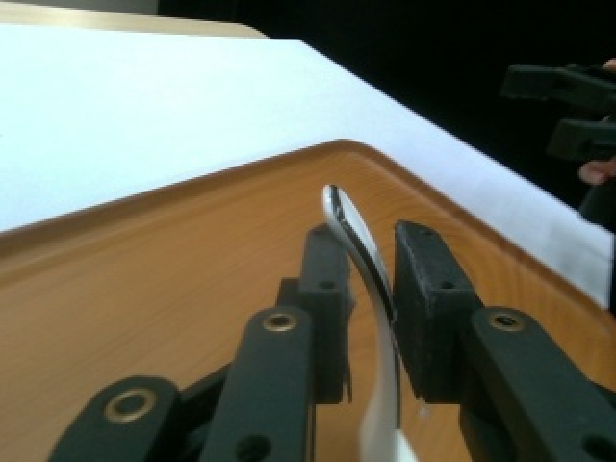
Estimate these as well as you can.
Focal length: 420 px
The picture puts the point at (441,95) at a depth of 115.2 cm.
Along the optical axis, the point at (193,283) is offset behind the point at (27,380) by 5.6 cm.
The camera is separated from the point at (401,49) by 117.8 cm.
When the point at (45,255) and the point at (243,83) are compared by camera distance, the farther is the point at (243,83).
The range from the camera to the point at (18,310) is 16.4 cm.
